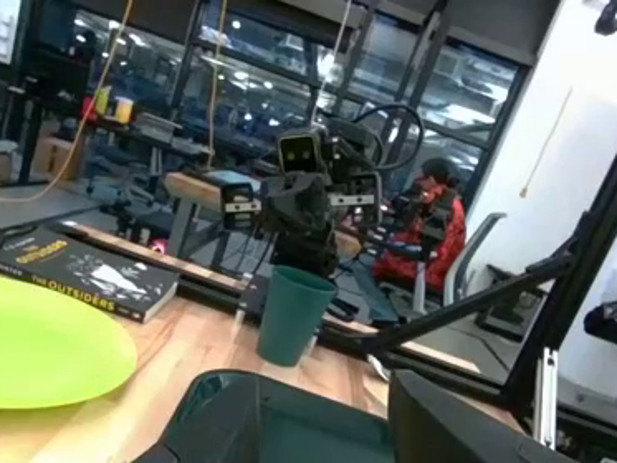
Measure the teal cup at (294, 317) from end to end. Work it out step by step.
Physical span: about 11.8 cm
Opposite edges: (281, 364), (307, 273)
Span in pixels = sqrt((307 - 281)^2 + (364 - 273)^2) = 95 px
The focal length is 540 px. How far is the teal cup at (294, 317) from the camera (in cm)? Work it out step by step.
Depth = focal length * physical span / span in pixels = 540 * 11.8 / 95 = 67.1 cm
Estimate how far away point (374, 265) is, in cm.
335.1
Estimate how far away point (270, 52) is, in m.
4.206
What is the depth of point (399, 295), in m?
3.430
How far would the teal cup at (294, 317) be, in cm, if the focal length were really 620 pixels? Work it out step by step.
Depth = focal length * physical span / span in pixels = 620 * 11.8 / 95 = 77.0 cm
